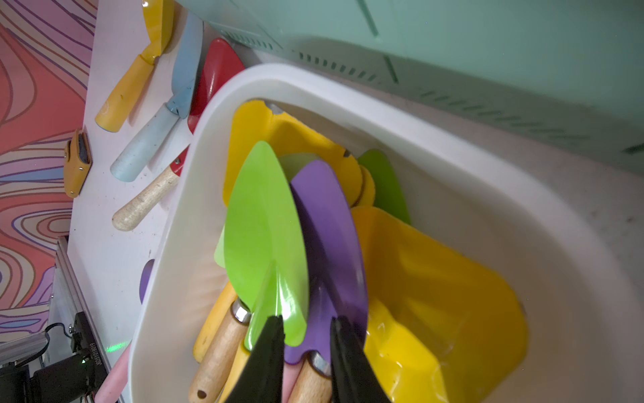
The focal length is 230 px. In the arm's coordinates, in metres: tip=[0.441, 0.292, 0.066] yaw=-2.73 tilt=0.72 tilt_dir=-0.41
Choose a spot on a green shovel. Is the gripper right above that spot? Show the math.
Green shovel: pixel (262, 226)
Spot straight below the gripper: (325, 318)
Error right in the picture ≈ -0.031 m
Error up in the picture ≈ 0.039 m
Picture right, in the arm's axes = (cos(yaw), sin(yaw)) = (cos(-2.73), sin(-2.73)) = (-0.916, -0.400)
Picture up, in the arm's axes = (-sin(yaw), cos(yaw)) = (0.400, -0.916)
Move = error right · picture right + error up · picture up = -0.031 · (-0.916, -0.400) + 0.039 · (0.400, -0.916) = (0.044, -0.023) m
Target = tip + move = (0.441, 0.292) + (0.044, -0.023) = (0.485, 0.269) m
Length of the move = √(0.044² + (-0.023)²) = 0.050 m
Lined up (within 0.02 m)? 0.050 ≥ 0.02, so no
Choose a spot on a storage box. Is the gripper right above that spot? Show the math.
Storage box: pixel (167, 244)
Spot straight below the gripper: (325, 318)
Error right in the picture ≈ -0.098 m
Error up in the picture ≈ 0.026 m
Picture right, in the arm's axes = (cos(yaw), sin(yaw)) = (cos(-2.73), sin(-2.73)) = (-0.916, -0.400)
Picture up, in the arm's axes = (-sin(yaw), cos(yaw)) = (0.400, -0.916)
Move = error right · picture right + error up · picture up = -0.098 · (-0.916, -0.400) + 0.026 · (0.400, -0.916) = (0.100, 0.015) m
Target = tip + move = (0.441, 0.292) + (0.100, 0.015) = (0.541, 0.307) m
Length of the move = √(0.100² + 0.015²) = 0.101 m
Lined up (within 0.02 m)? 0.101 ≥ 0.02, so no
